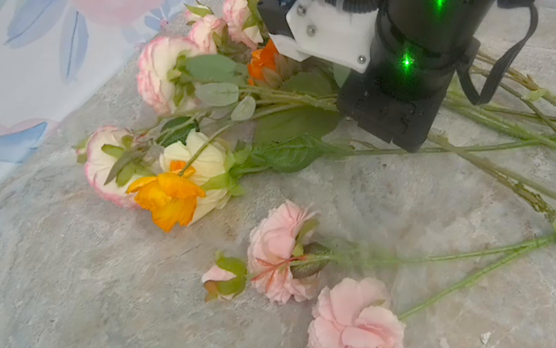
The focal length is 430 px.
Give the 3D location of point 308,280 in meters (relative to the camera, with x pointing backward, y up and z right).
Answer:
(-0.342, -0.077, 0.027)

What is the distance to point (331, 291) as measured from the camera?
0.301 meters

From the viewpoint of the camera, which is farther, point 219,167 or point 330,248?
point 219,167

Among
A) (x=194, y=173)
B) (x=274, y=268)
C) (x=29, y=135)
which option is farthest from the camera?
(x=29, y=135)

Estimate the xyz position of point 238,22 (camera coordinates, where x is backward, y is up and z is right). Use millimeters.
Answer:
(-486, 157, -40)

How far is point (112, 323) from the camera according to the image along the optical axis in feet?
1.337

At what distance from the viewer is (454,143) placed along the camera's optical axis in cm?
38.5

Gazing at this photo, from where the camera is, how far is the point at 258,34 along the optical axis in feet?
1.625

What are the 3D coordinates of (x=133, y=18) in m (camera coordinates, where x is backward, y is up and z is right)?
(-0.639, 0.202, -0.190)

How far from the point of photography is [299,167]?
418mm

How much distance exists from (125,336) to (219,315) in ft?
0.259

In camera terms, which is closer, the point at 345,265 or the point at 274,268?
the point at 274,268

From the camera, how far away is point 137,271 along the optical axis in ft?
1.406

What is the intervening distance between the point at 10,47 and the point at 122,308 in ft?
1.044

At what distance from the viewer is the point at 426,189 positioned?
1.215 feet

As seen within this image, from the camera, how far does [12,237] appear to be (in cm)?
50.0

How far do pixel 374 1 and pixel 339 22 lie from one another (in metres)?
0.033

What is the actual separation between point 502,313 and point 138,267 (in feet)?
1.034

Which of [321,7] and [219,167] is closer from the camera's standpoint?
[321,7]

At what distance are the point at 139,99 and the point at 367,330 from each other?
403mm

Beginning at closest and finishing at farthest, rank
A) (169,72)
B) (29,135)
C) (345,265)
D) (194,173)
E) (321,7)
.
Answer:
(321,7) → (345,265) → (194,173) → (169,72) → (29,135)

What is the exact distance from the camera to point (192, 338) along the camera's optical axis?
1.228ft

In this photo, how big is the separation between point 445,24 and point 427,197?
0.191 metres
